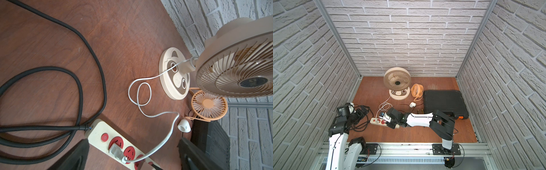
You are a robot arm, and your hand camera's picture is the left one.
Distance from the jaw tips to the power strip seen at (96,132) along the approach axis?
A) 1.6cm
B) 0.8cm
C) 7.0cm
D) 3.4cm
C) 7.0cm
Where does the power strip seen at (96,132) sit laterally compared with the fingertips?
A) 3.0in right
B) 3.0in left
B) 3.0in left
